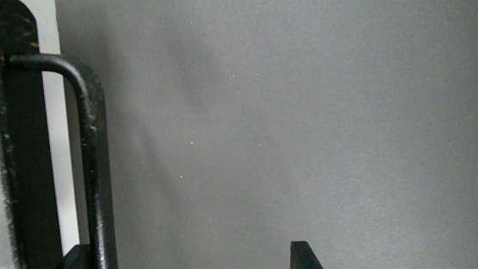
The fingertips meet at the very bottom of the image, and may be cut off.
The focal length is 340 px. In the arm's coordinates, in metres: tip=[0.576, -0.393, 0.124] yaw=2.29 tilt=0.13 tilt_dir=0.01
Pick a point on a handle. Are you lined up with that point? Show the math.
Handle: at (96, 186)
Where the gripper would land: (216, 180)
Offset right in the image ≈ -0.032 m
Offset up in the image ≈ 0.050 m
Image right, in the arm's axes = (cos(yaw), sin(yaw)) = (cos(2.29), sin(2.29)) = (-0.659, 0.752)
Image up, in the arm's axes = (-sin(yaw), cos(yaw)) = (-0.752, -0.659)
Move = offset right * image right + offset up * image up = -0.032 * (-0.659, 0.752) + 0.050 * (-0.752, -0.659) = (-0.017, -0.057) m
Goal = tip + move = (0.576, -0.393) + (-0.017, -0.057) = (0.559, -0.450) m
Length of the move = sqrt((-0.017)^2 + (-0.057)^2) = 0.059 m
Lined up (within 0.02 m)? 0.059 >= 0.02, so no
